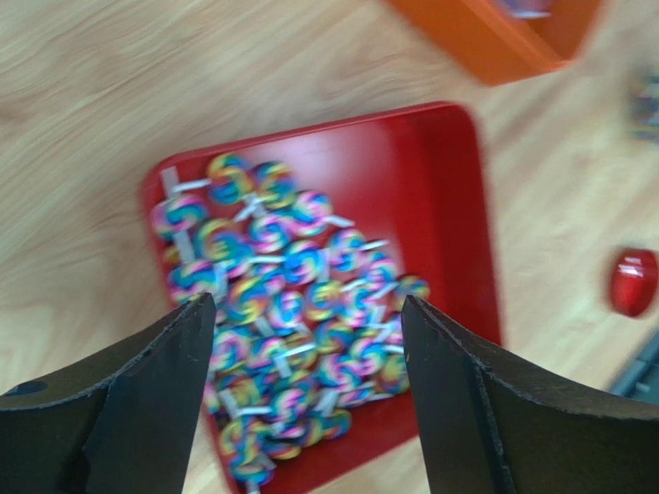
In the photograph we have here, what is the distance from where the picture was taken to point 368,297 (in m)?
0.292

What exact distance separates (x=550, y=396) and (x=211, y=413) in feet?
0.669

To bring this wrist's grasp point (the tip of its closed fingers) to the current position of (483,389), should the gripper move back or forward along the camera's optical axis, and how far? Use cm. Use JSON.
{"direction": "back", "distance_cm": 6.7}

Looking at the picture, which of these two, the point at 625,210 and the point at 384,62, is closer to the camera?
the point at 384,62

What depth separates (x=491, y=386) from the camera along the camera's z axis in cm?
8.0

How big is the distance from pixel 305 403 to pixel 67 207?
17.3 cm

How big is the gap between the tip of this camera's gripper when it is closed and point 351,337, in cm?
14.7

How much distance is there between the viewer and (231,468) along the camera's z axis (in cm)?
23.5

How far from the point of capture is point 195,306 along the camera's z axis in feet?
0.410

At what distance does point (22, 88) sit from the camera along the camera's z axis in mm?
205

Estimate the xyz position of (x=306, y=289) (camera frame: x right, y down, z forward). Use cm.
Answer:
(-1.4, 2.6, 27.3)

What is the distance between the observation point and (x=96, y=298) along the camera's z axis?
0.758 feet

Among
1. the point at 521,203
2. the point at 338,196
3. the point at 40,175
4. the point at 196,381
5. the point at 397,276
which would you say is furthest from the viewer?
the point at 521,203

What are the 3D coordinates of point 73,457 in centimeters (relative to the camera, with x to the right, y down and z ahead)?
(-3.5, 2.9, 5.9)

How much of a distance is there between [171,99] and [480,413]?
0.218 meters

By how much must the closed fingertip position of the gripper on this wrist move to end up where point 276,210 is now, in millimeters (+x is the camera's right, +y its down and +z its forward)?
(-24, -42, 111)

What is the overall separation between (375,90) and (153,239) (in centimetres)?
16.4

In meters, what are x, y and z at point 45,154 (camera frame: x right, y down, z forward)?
(-0.140, -0.046, 0.213)

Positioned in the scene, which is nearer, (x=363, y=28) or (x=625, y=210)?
(x=363, y=28)

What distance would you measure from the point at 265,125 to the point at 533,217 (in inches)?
8.99

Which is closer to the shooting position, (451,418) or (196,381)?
(451,418)

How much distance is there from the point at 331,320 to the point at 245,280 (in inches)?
2.51

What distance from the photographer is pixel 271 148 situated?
260 mm

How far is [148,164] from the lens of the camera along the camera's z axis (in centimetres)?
23.4

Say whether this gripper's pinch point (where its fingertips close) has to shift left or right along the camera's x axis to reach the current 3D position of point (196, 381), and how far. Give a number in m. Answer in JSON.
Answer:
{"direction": "left", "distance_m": 0.030}

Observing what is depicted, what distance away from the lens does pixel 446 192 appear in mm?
293

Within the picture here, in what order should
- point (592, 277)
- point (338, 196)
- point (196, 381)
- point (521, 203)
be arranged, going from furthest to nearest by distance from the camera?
point (592, 277) → point (521, 203) → point (338, 196) → point (196, 381)
